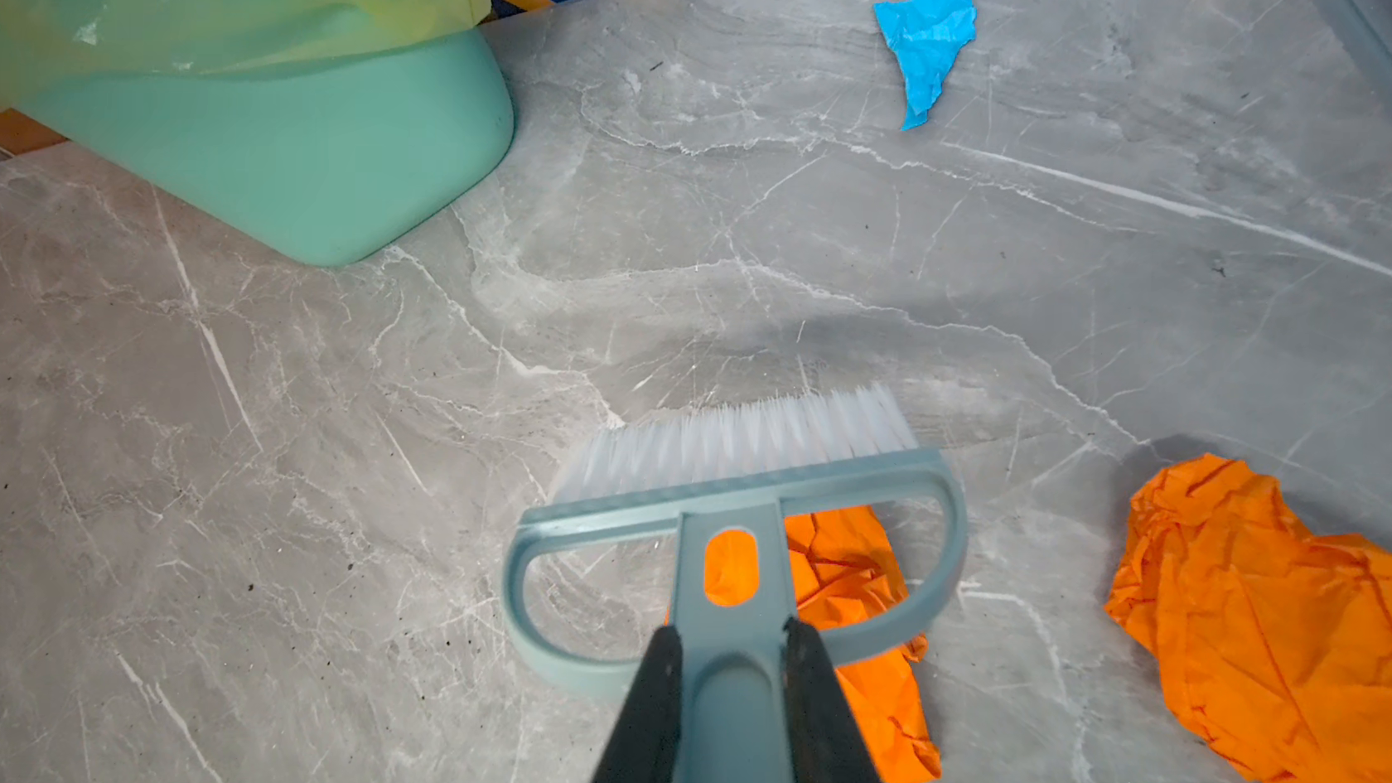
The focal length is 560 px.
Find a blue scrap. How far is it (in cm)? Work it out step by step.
Location: (927, 25)
Edge pixels: (894, 52), (976, 33)
Apparent size = sqrt((976 - 894)^2 + (52 - 33)^2) = 84 px
Real size: about 5.0 cm
Distance = focal length * real size / apparent size = 560 * 5.0 / 84 = 33.3 cm
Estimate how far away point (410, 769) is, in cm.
24.5
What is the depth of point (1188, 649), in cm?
18.7
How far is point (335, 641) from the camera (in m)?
0.277
